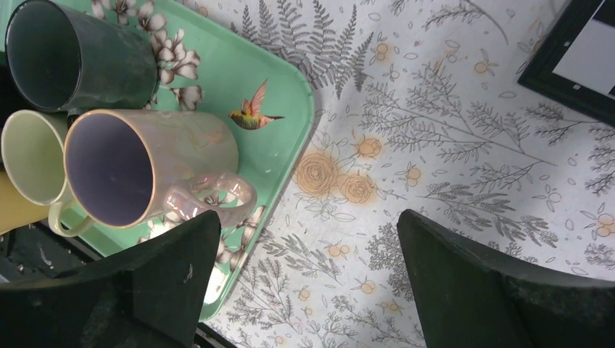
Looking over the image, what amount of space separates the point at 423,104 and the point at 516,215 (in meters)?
0.12

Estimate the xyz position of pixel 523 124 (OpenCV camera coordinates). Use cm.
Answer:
(16.4, -4.1, 24.0)

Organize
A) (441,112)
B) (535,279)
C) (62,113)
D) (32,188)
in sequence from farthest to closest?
(32,188) > (62,113) > (441,112) > (535,279)

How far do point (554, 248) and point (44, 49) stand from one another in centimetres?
47.8

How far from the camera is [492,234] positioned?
260mm

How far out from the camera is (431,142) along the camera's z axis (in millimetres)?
263

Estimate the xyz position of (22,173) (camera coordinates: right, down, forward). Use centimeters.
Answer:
(-28.0, -0.4, 30.1)

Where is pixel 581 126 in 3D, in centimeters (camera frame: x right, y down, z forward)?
(20.0, -3.8, 22.9)

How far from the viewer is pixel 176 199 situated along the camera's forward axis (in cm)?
22.1

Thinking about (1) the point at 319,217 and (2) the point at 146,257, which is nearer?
(2) the point at 146,257

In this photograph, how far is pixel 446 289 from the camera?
97mm

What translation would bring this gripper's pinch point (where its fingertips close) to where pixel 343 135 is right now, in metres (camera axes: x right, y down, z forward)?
(0.031, -0.056, 0.136)

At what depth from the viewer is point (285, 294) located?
334mm

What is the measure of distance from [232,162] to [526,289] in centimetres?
27.0

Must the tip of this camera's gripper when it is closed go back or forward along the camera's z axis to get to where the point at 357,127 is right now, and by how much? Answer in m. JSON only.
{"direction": "forward", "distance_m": 0.131}

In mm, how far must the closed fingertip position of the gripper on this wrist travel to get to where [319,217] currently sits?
159

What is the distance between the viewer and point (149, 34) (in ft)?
1.07

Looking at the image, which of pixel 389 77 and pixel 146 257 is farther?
pixel 389 77

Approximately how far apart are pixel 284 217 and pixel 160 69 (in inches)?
8.01

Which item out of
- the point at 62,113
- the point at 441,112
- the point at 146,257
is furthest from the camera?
the point at 62,113

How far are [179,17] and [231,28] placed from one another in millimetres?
60

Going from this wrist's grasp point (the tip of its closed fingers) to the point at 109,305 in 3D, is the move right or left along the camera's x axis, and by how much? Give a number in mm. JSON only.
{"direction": "left", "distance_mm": 43}

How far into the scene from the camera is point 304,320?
13.07 inches

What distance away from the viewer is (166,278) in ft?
0.31

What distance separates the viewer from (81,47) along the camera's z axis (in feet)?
0.80

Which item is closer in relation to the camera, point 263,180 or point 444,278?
point 444,278

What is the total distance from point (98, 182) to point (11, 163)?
0.439 ft
